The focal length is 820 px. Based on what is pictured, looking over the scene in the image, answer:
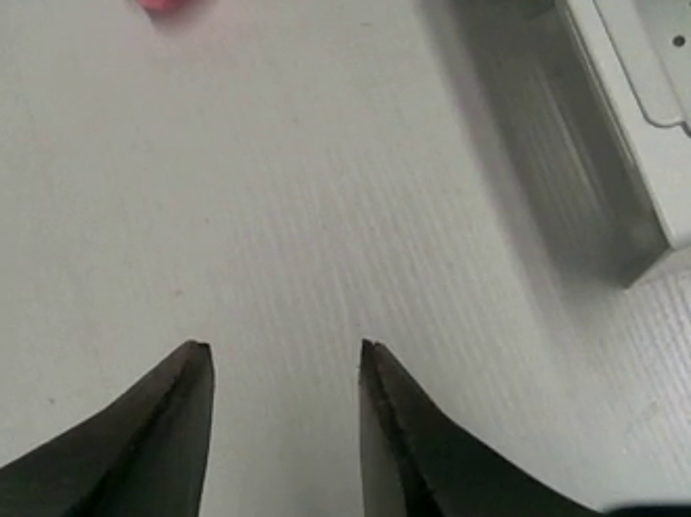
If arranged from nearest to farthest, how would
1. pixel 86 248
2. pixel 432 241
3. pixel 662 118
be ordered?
pixel 662 118 < pixel 432 241 < pixel 86 248

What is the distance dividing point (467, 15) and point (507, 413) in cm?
14.0

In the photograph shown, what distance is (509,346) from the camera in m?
0.279

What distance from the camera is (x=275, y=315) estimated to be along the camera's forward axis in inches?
11.91

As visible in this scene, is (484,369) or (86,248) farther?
(86,248)

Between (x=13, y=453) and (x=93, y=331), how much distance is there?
0.199 ft

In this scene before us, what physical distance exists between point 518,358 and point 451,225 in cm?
5.1

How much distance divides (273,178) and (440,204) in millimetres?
64

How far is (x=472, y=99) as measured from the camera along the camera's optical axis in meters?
0.291

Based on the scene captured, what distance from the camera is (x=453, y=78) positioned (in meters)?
0.294

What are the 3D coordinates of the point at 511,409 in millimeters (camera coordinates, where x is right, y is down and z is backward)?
(56, 51, -276)

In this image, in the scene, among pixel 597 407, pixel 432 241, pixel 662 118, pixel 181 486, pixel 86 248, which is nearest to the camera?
pixel 181 486

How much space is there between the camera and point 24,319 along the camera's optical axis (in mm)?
332

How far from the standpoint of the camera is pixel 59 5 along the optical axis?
0.344 m

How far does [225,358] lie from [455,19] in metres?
0.149

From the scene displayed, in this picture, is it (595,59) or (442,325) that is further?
(442,325)

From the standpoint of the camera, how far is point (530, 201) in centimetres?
28.2

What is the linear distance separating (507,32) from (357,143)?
2.57 inches

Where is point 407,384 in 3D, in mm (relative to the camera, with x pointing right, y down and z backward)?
(9, 19, -122)

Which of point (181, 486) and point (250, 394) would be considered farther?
point (250, 394)

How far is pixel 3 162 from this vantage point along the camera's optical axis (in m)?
0.343

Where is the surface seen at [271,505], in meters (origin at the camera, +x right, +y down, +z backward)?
(-0.027, 0.090, -0.295)

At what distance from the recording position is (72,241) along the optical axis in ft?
1.081
